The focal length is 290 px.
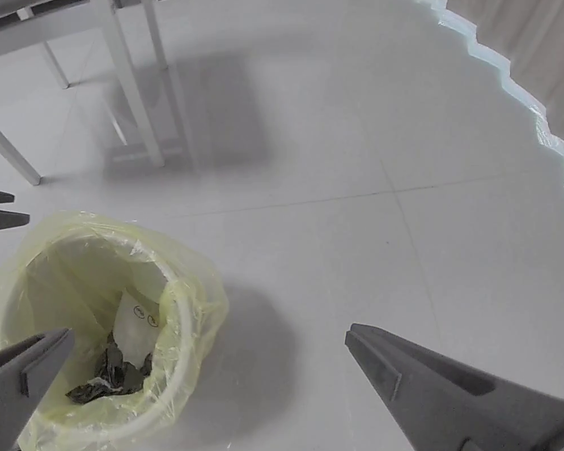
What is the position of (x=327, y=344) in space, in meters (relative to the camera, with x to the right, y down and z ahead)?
(0.085, 0.206, 0.515)

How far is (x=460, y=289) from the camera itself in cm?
58.3

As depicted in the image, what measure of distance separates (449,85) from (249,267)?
2.795ft

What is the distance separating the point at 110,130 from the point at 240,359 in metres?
0.62

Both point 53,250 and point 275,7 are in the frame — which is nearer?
point 53,250

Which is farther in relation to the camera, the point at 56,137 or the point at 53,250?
the point at 56,137

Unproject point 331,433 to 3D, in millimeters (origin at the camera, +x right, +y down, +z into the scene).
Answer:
(97, 346, 456)

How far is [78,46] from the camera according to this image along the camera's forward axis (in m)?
0.79

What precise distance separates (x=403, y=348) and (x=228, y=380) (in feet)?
1.52

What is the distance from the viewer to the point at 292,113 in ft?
2.36

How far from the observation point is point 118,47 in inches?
13.29

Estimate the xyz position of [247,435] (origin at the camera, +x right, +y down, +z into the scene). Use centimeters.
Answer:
(-3.9, 34.7, 43.8)

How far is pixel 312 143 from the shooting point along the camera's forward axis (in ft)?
2.25

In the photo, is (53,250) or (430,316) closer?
(53,250)

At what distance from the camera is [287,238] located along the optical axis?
58.3 cm

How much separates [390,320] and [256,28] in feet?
3.10

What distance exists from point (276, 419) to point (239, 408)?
0.06 m

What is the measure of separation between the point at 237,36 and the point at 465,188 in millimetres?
805

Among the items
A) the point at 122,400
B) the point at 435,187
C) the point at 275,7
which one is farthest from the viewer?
the point at 275,7

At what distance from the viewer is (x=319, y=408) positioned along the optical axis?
47.0 centimetres

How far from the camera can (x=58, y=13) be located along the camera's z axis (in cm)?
25.4

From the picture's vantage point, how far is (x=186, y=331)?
26.8 centimetres

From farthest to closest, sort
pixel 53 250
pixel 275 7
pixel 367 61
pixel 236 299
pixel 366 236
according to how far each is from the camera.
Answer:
pixel 275 7, pixel 367 61, pixel 366 236, pixel 236 299, pixel 53 250
